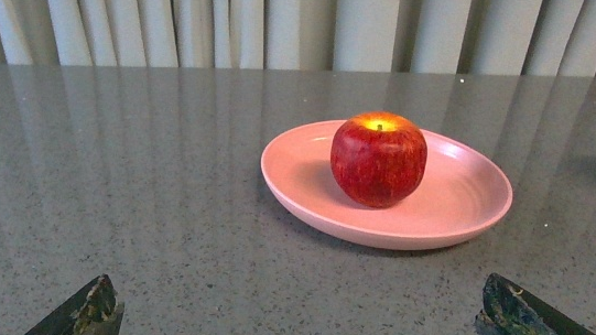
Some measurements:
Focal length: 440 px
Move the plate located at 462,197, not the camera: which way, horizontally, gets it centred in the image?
left

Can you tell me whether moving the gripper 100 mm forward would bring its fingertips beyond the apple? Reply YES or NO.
NO

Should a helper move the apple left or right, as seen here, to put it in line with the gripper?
left

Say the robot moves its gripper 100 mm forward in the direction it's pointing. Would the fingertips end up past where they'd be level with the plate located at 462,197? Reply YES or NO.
NO

